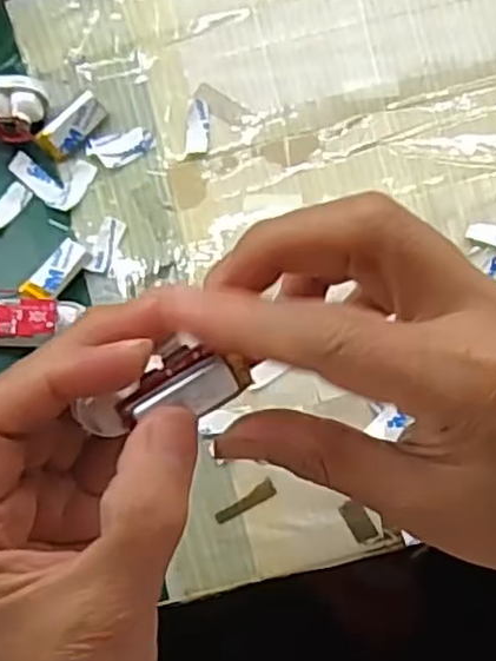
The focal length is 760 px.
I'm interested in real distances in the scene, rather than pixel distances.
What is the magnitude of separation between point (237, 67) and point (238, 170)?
0.162 ft

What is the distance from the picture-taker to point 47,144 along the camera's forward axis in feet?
1.26

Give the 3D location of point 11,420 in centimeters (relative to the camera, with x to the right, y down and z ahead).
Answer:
(-5.9, 2.4, 20.3)

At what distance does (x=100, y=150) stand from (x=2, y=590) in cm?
23.6

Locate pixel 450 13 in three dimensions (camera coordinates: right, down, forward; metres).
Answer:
(0.101, -0.151, 0.382)

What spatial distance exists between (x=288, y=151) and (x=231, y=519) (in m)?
0.17

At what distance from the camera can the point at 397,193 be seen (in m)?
0.36

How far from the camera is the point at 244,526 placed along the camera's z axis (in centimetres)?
33.5

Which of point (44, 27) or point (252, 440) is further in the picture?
point (44, 27)

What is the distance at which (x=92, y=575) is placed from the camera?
195 millimetres

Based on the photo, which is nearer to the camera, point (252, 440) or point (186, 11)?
point (252, 440)

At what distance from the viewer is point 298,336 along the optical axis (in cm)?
19.3

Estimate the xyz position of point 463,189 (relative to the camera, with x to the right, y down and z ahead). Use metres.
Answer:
(0.104, -0.066, 0.362)

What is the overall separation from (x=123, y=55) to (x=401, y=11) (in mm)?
135

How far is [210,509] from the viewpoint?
339 millimetres

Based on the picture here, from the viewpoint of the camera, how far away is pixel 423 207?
0.36 m

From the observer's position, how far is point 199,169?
0.38 metres

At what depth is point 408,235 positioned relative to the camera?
19.2 centimetres

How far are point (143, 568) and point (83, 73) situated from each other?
0.894 feet

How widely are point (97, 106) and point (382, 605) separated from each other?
1.358 feet
